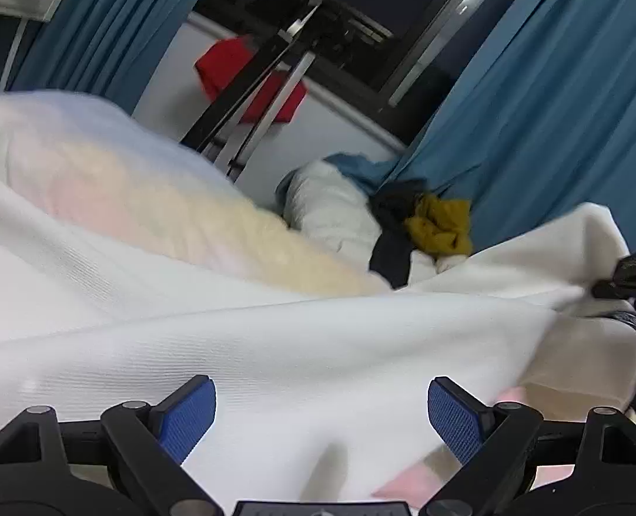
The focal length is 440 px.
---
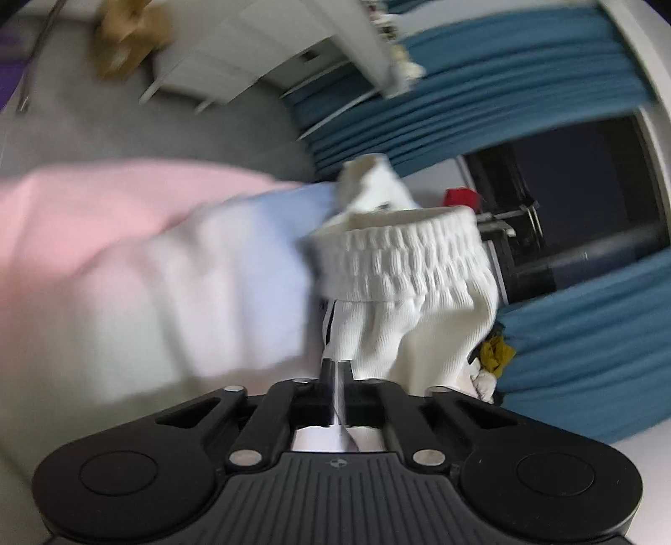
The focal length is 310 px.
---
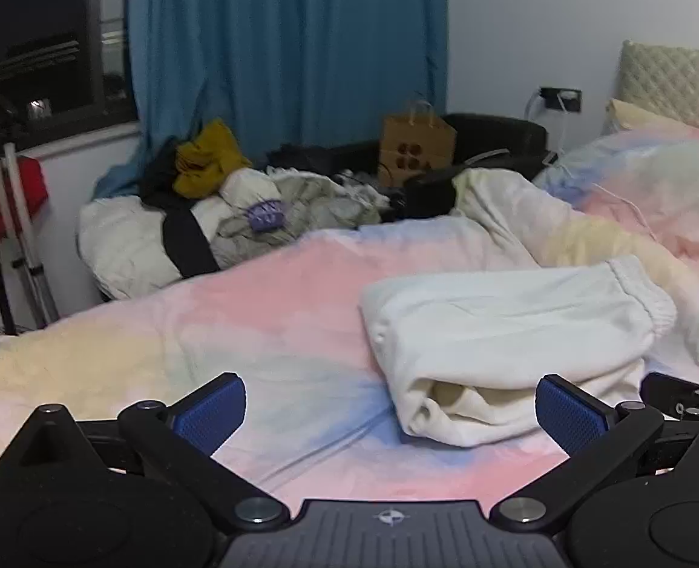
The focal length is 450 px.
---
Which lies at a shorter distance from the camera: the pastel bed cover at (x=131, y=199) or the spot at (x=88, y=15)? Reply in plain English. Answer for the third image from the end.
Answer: The nearer one is the pastel bed cover at (x=131, y=199).
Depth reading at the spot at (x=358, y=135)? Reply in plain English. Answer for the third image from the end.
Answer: Looks like 165 cm.
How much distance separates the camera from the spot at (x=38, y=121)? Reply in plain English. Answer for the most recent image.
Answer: 144 cm.
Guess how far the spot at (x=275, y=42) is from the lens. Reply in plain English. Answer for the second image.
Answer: Maybe 80 cm.
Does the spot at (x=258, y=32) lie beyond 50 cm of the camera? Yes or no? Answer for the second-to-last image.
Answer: Yes
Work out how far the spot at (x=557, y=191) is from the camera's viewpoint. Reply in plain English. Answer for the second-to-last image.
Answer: Close to 169 cm.
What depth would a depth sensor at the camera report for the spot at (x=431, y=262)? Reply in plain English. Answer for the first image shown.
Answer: It's about 128 cm away.
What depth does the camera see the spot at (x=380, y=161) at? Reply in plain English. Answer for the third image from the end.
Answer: It's about 167 cm away.
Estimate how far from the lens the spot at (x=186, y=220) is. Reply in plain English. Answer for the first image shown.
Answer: Roughly 40 cm from the viewpoint.
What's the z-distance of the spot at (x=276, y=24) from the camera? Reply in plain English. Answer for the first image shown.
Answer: It's about 164 cm away.
